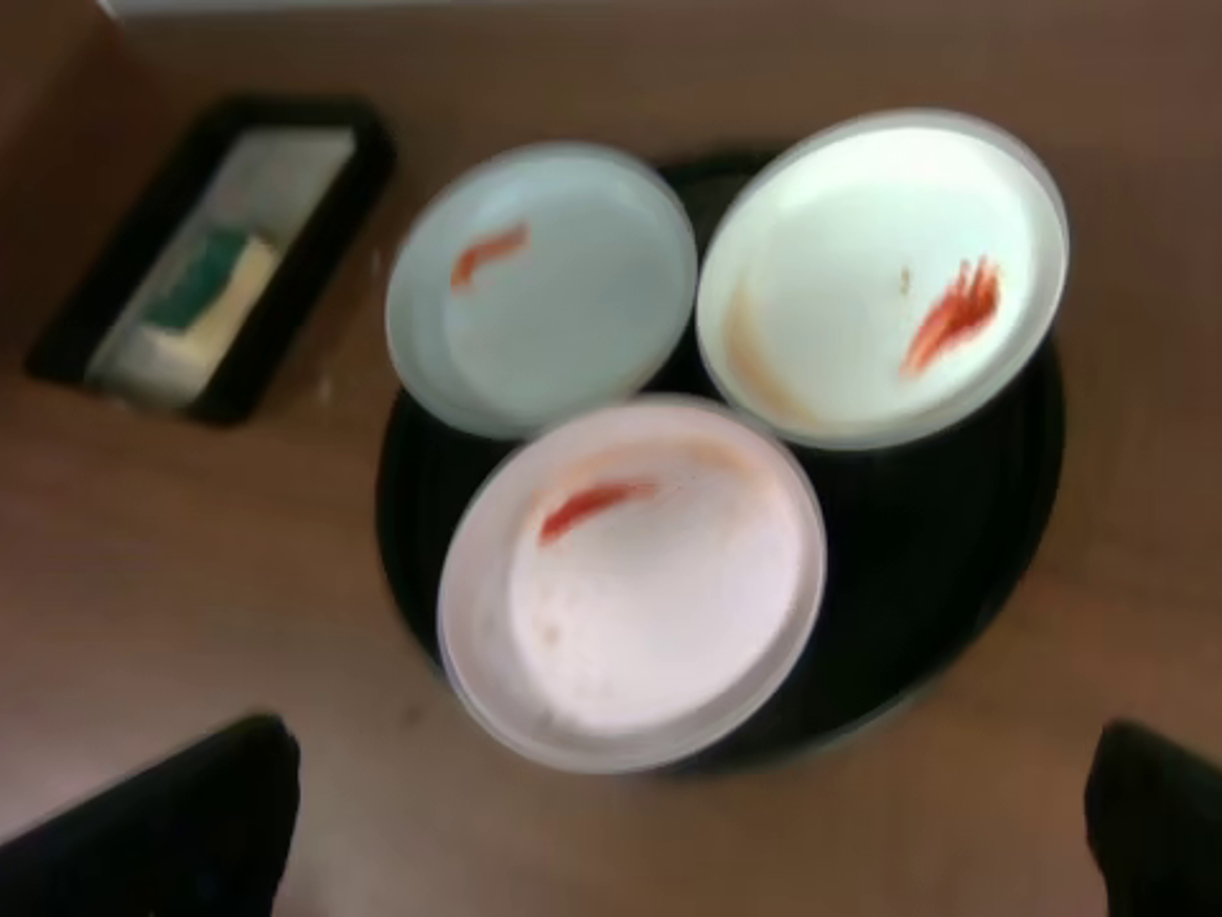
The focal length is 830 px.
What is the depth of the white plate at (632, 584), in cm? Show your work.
Actual span: about 18.6 cm
Opposite edges: (441, 584), (821, 584)
Apparent span = 821 - 441 = 380 px
Distance = focal length * actual span / apparent span = 830 * 18.6 / 380 = 40.6 cm
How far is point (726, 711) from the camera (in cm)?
35.6
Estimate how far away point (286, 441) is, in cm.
53.3
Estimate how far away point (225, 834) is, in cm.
8.1
